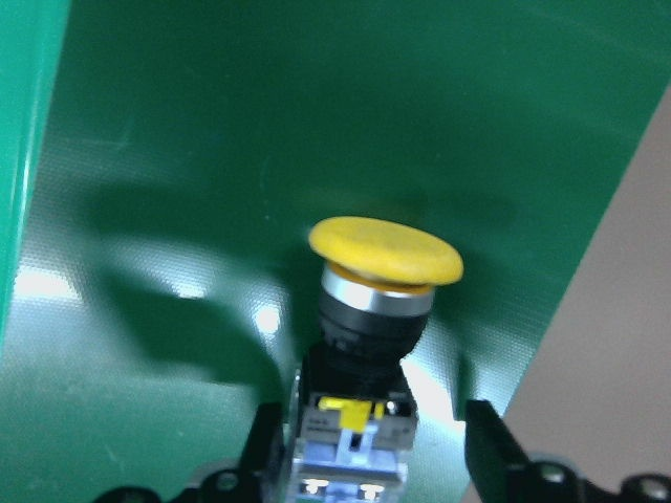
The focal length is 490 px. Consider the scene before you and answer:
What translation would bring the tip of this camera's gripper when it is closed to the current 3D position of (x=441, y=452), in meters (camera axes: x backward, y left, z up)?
(-0.001, -0.023, -0.009)

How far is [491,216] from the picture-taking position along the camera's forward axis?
0.14 meters

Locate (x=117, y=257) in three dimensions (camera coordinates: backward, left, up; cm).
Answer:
(-12.7, 5.7, -0.1)

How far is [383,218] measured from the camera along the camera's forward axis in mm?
134

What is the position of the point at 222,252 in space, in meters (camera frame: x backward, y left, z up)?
(-0.131, 0.031, 0.000)

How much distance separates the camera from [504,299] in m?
0.15

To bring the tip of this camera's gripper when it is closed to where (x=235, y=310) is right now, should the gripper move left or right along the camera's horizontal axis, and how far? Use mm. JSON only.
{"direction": "left", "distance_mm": 40}

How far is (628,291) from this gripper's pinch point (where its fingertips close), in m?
0.16

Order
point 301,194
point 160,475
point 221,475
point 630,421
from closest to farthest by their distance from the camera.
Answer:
point 221,475 → point 301,194 → point 160,475 → point 630,421

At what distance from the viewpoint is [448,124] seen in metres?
0.13

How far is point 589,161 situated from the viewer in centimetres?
13.7

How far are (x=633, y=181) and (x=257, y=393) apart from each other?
7.47 inches

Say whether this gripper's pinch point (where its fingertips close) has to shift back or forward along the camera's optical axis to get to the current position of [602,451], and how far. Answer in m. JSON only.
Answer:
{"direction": "forward", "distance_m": 0.109}

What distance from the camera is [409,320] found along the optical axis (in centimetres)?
11.9

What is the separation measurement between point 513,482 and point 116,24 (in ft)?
0.46

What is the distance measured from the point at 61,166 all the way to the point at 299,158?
0.06 m

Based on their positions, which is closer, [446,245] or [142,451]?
[446,245]

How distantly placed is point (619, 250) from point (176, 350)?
0.20 m

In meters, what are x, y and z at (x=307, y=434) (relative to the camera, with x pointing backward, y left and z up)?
(-0.123, 0.008, -0.046)

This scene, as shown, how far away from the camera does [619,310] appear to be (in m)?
0.24

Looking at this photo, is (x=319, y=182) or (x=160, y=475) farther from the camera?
(x=160, y=475)

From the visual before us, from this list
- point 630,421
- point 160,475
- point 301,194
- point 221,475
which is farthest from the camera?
point 630,421

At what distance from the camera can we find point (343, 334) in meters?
0.12

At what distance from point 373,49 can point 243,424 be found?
11.3cm

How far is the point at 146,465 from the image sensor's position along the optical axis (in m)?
0.15

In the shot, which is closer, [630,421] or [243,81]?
[243,81]
